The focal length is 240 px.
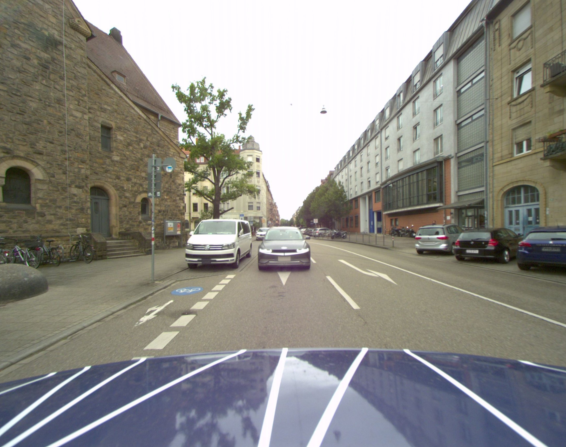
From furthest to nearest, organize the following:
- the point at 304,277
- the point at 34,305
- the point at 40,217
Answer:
the point at 40,217 → the point at 304,277 → the point at 34,305

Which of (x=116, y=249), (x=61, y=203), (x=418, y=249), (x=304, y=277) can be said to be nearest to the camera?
(x=304, y=277)

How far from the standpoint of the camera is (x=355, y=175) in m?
48.0

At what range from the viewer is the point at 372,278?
757 cm

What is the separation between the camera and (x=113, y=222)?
43.2 feet

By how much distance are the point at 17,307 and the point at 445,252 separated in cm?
1554

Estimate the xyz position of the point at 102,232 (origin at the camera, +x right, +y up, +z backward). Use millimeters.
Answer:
(-9780, -501, -12891)

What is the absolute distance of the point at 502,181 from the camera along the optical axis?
15.5 m

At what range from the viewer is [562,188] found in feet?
38.5

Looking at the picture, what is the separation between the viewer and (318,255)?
13913 mm

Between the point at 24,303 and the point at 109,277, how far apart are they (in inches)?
104

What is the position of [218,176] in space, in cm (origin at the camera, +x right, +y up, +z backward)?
(-998, 720, -3697)

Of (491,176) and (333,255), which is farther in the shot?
(491,176)

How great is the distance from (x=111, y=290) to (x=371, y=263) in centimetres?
973

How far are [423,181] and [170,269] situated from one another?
23.8 meters

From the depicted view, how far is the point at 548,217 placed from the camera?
12.6 metres

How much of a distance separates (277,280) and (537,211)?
16.5 m

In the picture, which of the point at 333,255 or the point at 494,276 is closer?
the point at 494,276

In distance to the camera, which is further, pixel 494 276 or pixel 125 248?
pixel 125 248

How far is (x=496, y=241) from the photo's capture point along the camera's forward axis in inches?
357

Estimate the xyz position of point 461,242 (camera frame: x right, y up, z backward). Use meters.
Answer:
(7.62, -0.84, -9.98)

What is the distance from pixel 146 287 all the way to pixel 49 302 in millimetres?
1944

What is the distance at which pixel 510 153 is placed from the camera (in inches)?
589
